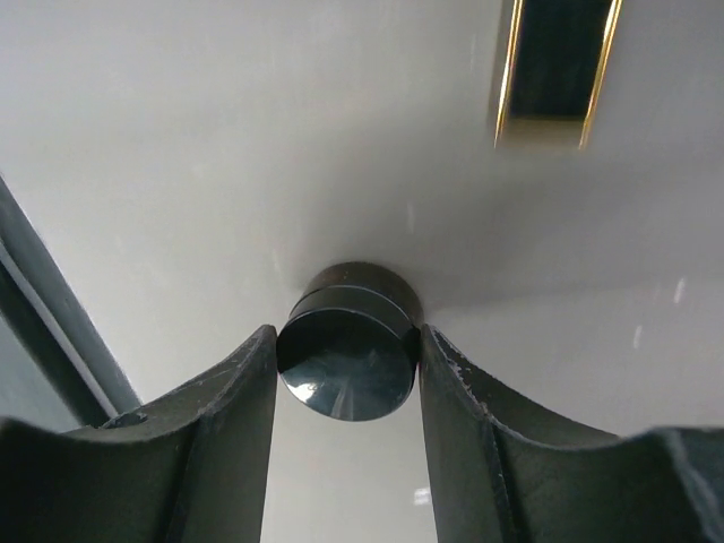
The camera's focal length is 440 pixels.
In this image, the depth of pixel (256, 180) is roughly 14.8 centimeters.
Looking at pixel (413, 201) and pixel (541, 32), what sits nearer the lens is pixel (541, 32).
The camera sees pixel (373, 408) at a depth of 14.3 centimeters.
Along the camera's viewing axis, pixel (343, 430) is 19.8 centimeters out.
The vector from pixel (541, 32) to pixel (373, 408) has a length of 11.4 centimeters.
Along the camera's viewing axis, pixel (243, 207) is 15.4 centimeters out.
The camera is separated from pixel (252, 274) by 16.6 centimeters.
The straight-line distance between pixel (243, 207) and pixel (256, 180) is 1.1 centimeters.
